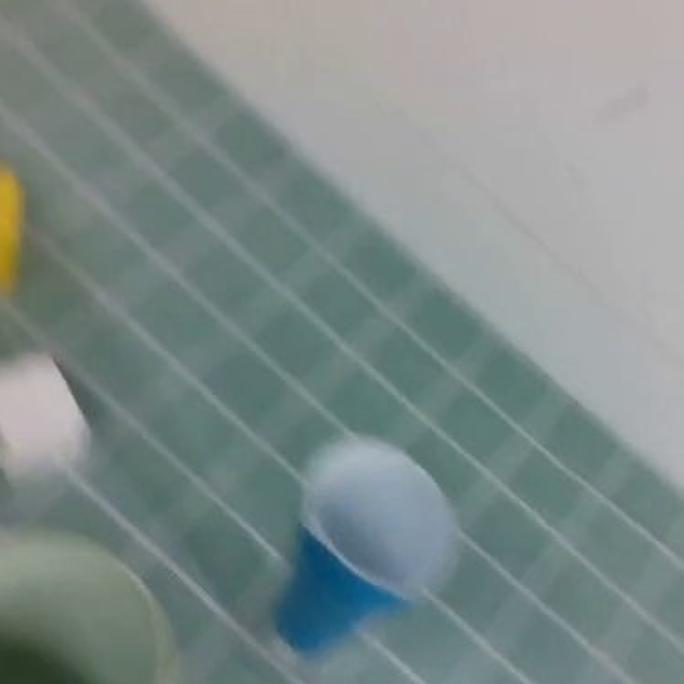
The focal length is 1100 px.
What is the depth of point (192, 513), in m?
0.513
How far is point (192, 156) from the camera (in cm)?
62.3
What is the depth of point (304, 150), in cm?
65.4
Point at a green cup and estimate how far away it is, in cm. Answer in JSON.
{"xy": [37, 648], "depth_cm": 43.4}
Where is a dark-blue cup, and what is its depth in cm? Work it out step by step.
Location: (375, 544)
Endpoints: (298, 538), (444, 571)
Size in pixels = sqrt((444 - 298)^2 + (571 - 538)^2) = 150 px
Real size ≈ 5.4 cm
Distance = focal length * real size / size in pixels = 1100 * 5.4 / 150 = 39.6 cm
